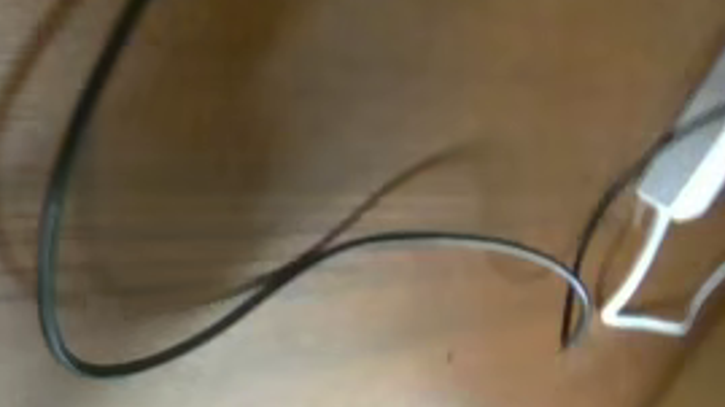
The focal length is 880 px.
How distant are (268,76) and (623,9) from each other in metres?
0.206

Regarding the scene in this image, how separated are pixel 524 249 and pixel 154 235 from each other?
0.840 ft

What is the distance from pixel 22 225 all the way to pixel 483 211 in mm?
243

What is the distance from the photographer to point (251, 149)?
0.280m

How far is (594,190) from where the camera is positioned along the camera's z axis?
502 millimetres

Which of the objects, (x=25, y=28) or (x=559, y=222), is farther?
(x=559, y=222)

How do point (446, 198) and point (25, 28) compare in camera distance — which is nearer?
point (25, 28)

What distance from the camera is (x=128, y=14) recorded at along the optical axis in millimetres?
216

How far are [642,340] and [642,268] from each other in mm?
179

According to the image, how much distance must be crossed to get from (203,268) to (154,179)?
1.96 inches

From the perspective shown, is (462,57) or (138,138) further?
(462,57)

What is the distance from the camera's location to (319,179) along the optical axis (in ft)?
1.034

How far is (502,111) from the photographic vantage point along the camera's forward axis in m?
0.381

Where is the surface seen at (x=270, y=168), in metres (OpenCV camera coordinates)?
(-0.032, -0.012, 0.292)

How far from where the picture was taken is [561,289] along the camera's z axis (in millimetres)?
556

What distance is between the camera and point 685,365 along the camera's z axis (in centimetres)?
92.8

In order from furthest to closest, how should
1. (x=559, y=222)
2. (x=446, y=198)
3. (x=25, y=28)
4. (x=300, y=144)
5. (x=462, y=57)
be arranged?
(x=559, y=222) → (x=446, y=198) → (x=462, y=57) → (x=300, y=144) → (x=25, y=28)

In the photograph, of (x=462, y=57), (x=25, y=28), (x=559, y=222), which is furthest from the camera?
(x=559, y=222)

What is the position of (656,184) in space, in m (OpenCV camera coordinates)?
(0.167, -0.011, 0.544)

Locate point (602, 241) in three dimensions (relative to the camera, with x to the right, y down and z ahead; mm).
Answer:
(139, 22, 554)

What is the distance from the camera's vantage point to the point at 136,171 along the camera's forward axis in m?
0.248

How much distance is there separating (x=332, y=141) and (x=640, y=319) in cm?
46.7

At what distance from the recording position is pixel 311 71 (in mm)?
280
